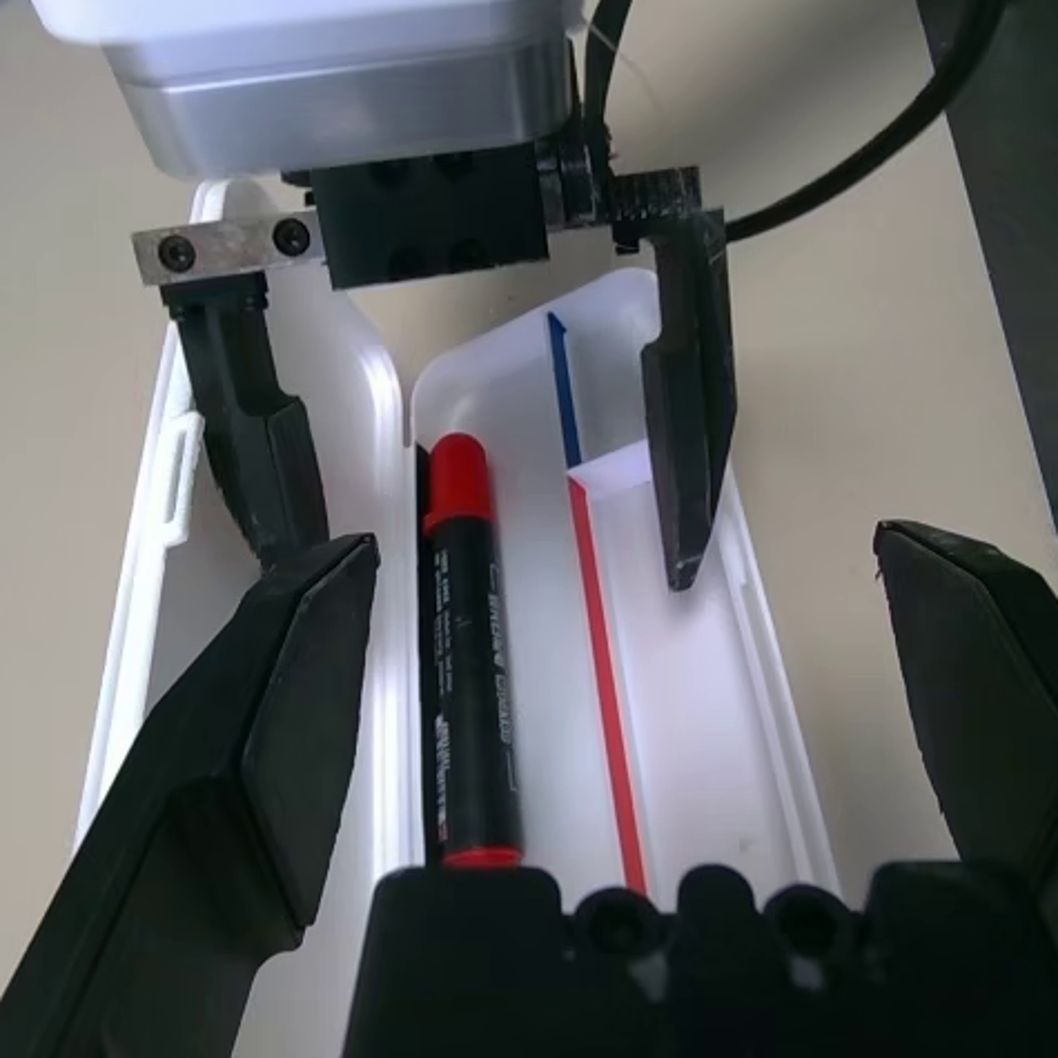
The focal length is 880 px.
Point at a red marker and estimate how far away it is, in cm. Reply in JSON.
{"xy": [479, 818], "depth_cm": 19.7}
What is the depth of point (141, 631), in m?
0.159
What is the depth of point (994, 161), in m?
1.226
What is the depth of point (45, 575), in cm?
31.0
